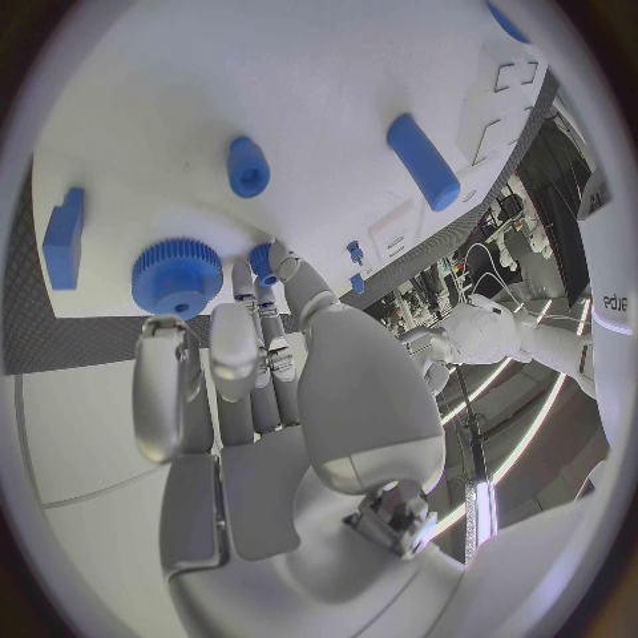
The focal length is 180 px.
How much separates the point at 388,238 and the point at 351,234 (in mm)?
71

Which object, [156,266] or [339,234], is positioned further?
[339,234]

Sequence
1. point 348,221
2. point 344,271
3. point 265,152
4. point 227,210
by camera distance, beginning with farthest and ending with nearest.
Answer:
point 344,271 > point 348,221 > point 227,210 > point 265,152

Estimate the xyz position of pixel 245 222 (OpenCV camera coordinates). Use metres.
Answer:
(-0.039, -0.044, 0.093)

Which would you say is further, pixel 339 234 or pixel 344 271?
pixel 344 271

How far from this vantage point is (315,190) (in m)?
0.092

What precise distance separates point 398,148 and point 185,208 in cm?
10.4

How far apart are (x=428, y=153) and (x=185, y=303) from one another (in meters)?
0.142

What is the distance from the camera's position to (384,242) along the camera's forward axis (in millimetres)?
210

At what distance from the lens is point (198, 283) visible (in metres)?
0.093

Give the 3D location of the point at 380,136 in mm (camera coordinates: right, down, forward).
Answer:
(32, -71, 67)

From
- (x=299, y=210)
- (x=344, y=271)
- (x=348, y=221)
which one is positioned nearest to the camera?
(x=299, y=210)

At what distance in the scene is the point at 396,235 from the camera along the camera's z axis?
0.204m

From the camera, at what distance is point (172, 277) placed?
0.259 ft

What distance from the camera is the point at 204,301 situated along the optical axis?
0.101 metres

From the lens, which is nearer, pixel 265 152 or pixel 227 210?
pixel 265 152

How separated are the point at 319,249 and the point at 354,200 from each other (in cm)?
5.4

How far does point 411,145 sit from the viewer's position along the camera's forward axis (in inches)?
2.40

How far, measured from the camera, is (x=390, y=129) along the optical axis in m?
0.064

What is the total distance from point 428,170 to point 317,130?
1.99 inches

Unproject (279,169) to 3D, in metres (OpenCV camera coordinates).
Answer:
(-0.016, -0.054, 0.070)

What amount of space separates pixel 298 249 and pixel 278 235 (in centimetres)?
2.8

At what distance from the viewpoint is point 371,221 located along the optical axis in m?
0.152
